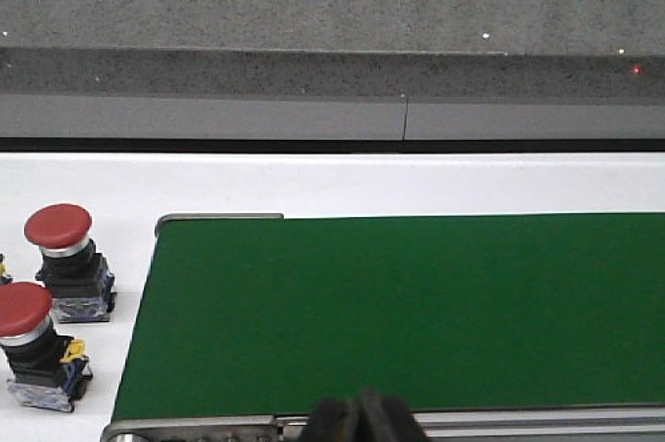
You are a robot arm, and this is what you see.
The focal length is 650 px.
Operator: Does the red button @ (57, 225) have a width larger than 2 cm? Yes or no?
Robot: yes
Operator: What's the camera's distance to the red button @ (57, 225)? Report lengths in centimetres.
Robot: 39.2 cm
